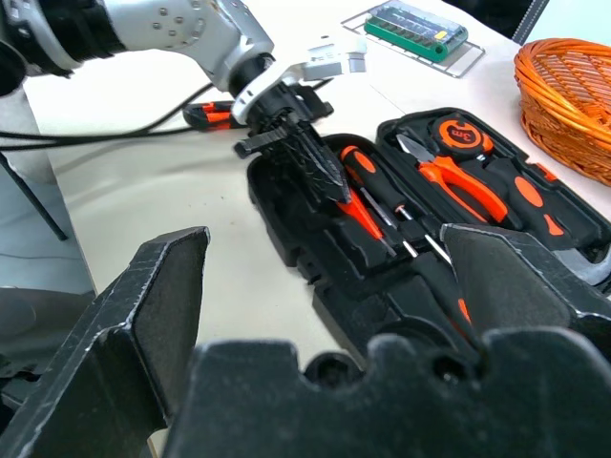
distance from camera to the utility knife at <211, 114>: 0.369 m.
nearer the camera, point <593, 161> or point <407, 37>: Point <593, 161>.
camera proximity point <413, 333> vs point <154, 411>: Point <154, 411>.
line length point <533, 45> to the utility knife at <211, 114>: 0.427 m.
